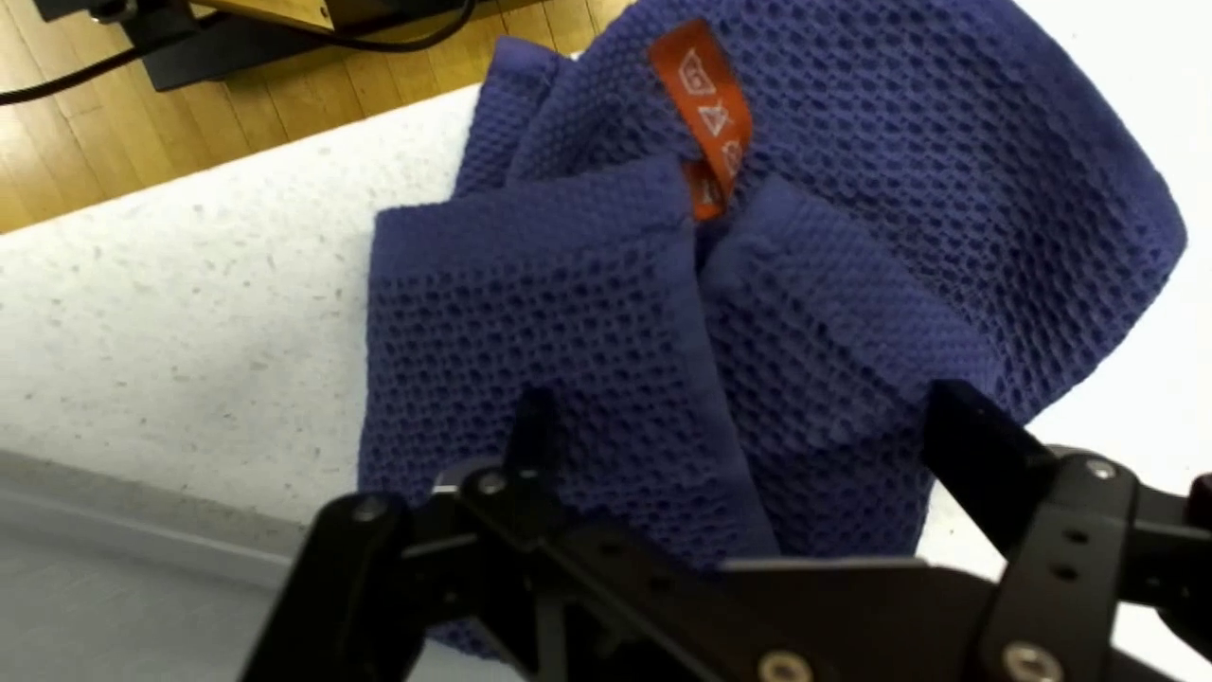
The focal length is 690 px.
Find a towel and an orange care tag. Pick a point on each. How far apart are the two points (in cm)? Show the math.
Towel: pixel (531, 314), depth: about 15.2 cm
Orange care tag: pixel (710, 104), depth: about 16.9 cm
Gap across the image: about 6.7 cm
Depth gap = 16.9 - 15.2 = 1.7 cm
Straight-line distance = sqrt(gap across the image^2 + depth gap^2) = sqrt(6.7^2 + 1.7^2) = 6.9 cm
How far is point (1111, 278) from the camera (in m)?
0.17
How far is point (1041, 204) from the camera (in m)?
0.18
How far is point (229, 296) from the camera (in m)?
0.19
